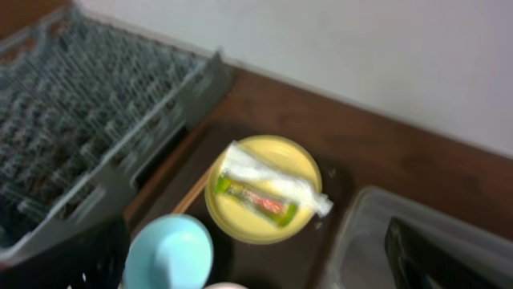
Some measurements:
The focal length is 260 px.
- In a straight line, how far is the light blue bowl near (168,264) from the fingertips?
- ~34.6 cm
